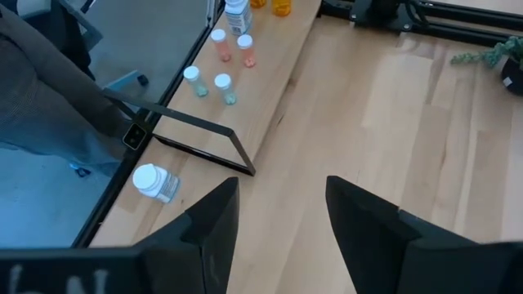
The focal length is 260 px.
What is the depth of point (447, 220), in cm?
40.7
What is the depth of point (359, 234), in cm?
7.9
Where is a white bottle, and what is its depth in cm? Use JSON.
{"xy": [157, 184], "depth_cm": 41.7}
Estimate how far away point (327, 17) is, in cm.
59.5
